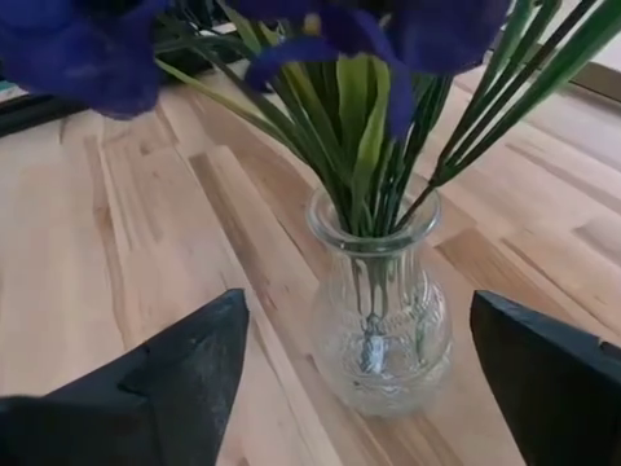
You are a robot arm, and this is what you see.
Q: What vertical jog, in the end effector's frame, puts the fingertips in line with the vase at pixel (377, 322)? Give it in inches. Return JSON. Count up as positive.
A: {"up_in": -1.7}
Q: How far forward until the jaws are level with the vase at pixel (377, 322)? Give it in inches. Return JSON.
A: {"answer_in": 2.3}
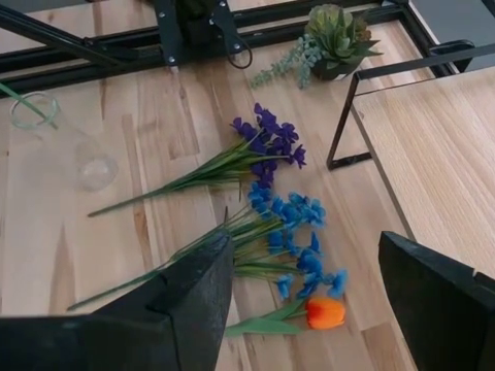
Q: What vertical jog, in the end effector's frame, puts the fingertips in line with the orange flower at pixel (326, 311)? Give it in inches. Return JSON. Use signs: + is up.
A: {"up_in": -8.0}
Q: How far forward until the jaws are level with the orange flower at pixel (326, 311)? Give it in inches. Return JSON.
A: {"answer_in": 7.9}
